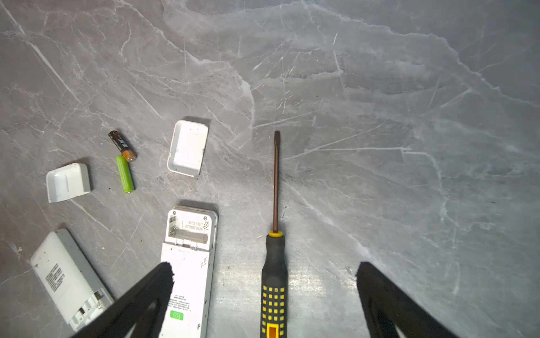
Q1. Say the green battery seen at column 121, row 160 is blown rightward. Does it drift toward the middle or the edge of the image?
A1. the middle

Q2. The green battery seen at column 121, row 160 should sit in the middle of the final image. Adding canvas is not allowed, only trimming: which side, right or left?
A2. right

